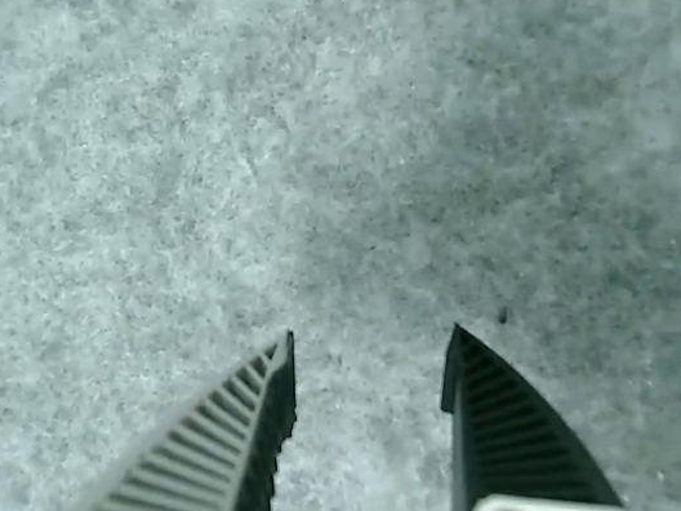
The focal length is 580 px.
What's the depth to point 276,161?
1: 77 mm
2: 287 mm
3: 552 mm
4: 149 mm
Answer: 4: 149 mm
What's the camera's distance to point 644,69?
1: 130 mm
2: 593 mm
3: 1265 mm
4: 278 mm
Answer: 1: 130 mm
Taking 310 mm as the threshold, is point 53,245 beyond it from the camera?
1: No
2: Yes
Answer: 1: No
